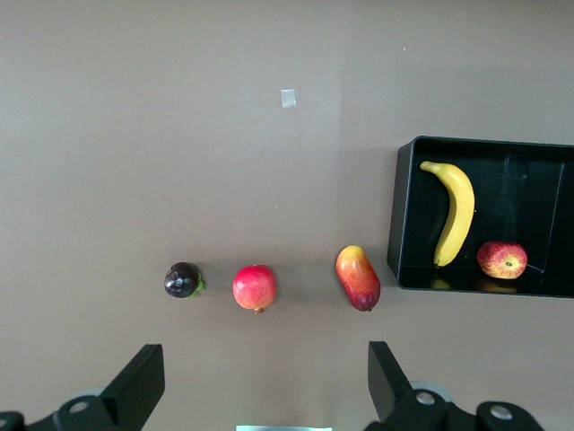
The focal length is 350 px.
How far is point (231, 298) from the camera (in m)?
0.666
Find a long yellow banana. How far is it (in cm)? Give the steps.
Position in the image: (453, 179)
Edges: (444, 163), (457, 252)
Size in pixels = √((457 - 444)² + (252 - 163)²) = 90 px
True size ≈ 15.6 cm
Distance = focal length · true size / size in pixels = 350 · 15.6 / 90 = 60.7 cm
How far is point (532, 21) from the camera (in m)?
0.579
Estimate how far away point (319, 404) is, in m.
0.705
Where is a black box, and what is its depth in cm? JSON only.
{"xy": [523, 180], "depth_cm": 62.3}
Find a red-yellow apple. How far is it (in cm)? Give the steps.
Position in the image: (500, 259)
Edges: (501, 241), (501, 278)
Size in pixels = 278 - 241 = 37 px
True size ≈ 6.3 cm
Distance = focal length · true size / size in pixels = 350 · 6.3 / 37 = 59.6 cm
